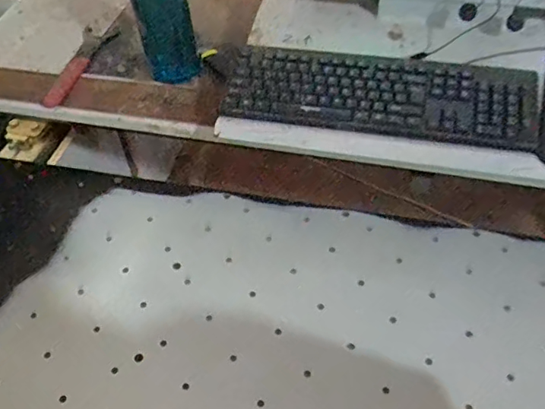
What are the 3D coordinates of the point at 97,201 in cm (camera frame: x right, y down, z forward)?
(-29.1, -0.4, 87.4)

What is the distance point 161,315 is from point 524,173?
1.731 ft

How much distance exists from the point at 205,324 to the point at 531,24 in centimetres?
64.5

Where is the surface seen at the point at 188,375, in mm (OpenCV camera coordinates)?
(-109, 222, 684)

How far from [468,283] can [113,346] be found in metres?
0.50

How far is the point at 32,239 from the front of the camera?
2.798 feet

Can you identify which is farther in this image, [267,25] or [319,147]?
[267,25]

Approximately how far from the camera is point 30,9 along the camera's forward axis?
3.460 feet

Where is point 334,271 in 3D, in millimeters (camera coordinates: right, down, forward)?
(89, 97, 767)

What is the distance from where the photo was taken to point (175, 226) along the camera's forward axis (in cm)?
83.6

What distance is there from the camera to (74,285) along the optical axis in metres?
0.77

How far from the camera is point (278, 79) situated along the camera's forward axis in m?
0.76

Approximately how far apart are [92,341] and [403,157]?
50.1 cm

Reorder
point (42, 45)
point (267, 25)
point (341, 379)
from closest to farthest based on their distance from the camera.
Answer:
1. point (341, 379)
2. point (267, 25)
3. point (42, 45)

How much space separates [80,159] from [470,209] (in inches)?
37.75

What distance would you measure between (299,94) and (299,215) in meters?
0.19

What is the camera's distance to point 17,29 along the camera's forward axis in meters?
1.01

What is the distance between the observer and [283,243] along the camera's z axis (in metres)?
0.80

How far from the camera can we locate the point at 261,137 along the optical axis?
2.435 feet

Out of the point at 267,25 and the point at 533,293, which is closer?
the point at 533,293

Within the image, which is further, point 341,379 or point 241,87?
point 241,87

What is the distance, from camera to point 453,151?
0.71 m

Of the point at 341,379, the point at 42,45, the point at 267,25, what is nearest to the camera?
the point at 341,379
